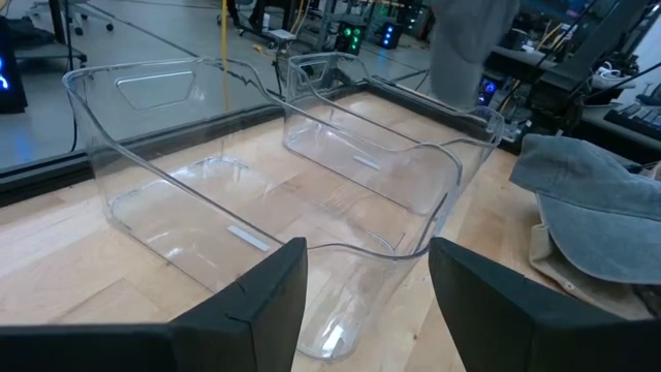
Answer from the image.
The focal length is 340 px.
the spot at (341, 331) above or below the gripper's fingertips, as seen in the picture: Below.
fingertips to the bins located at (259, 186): 26.2 cm.
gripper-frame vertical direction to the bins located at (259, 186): Down.
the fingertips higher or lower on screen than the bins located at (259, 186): Lower.
